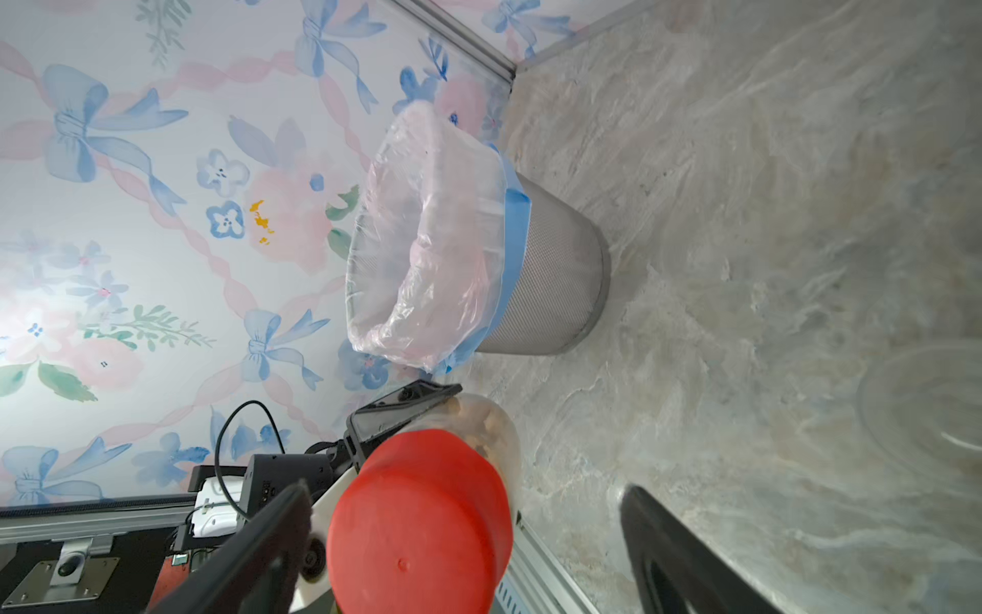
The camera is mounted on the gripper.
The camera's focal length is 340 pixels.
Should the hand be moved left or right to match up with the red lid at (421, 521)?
Left.
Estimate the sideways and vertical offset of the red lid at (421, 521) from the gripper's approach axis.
Left 0.7 in, down 1.1 in.
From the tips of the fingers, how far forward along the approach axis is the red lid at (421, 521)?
About 0.6 in.
